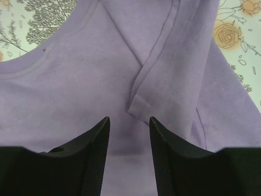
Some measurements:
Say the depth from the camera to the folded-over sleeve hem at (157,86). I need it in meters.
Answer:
0.173 m.
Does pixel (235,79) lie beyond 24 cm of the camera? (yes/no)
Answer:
No.
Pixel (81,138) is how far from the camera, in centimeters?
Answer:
9.3 cm.
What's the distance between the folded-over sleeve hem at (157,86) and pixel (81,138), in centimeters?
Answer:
10.5 cm.
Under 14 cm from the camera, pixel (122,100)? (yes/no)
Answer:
No.
